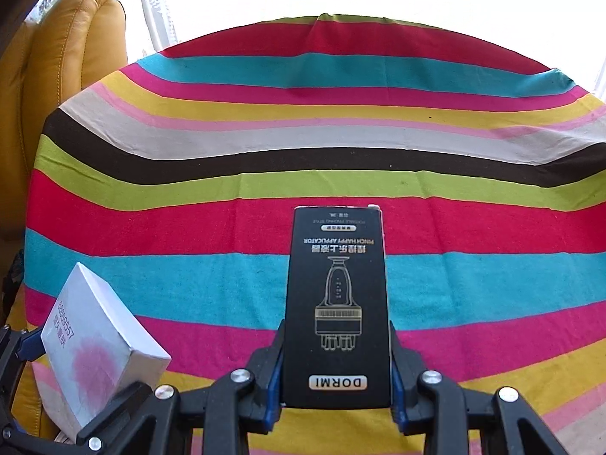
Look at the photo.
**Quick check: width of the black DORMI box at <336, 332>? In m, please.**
0.036m

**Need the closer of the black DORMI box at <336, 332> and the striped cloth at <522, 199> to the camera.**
the black DORMI box

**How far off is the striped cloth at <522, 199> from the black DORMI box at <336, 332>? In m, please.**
0.293m

